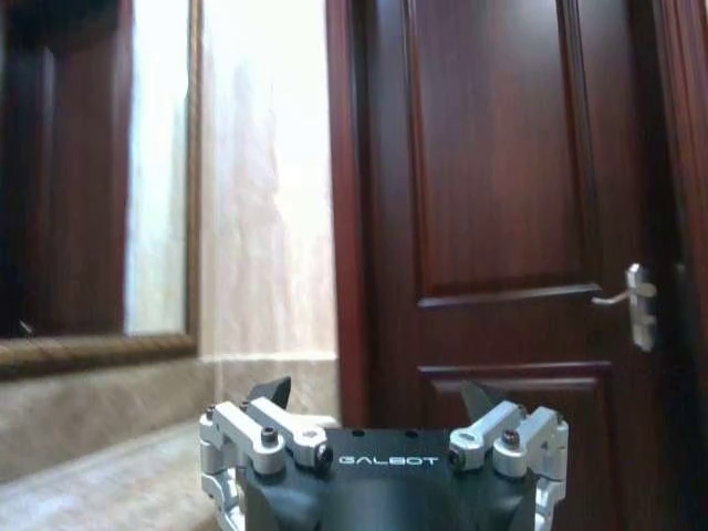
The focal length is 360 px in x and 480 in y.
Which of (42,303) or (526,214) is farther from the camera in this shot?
(42,303)

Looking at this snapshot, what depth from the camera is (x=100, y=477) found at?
1.977 ft

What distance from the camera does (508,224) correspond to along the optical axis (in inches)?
37.21

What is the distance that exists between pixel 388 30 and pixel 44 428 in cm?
109.8

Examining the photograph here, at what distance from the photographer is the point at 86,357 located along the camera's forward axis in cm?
69.1

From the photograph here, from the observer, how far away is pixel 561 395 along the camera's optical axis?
0.88 m

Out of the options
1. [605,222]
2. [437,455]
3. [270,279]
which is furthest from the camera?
[270,279]

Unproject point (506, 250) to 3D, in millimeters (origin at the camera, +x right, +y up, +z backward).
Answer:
(380, 38, -942)

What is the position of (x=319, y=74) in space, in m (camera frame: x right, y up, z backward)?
(-0.123, 0.431, -1.059)

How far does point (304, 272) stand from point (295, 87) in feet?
1.39

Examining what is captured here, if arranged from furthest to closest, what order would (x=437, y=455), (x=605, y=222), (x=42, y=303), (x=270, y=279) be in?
1. (x=42, y=303)
2. (x=270, y=279)
3. (x=605, y=222)
4. (x=437, y=455)

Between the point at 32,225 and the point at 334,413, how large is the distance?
1534 millimetres

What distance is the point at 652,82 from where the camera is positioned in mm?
826

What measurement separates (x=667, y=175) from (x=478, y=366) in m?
0.53

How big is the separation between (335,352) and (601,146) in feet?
2.53

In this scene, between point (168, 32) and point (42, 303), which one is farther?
point (42, 303)

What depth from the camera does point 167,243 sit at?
3.822 ft

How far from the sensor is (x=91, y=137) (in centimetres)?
148.7

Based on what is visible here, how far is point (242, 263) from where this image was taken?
1073 millimetres

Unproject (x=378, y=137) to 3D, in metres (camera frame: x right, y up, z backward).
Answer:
(0.054, 0.296, -1.079)

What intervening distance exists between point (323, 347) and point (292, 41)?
2.305 ft

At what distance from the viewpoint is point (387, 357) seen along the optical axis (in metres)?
1.01

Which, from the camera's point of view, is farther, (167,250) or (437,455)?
(167,250)
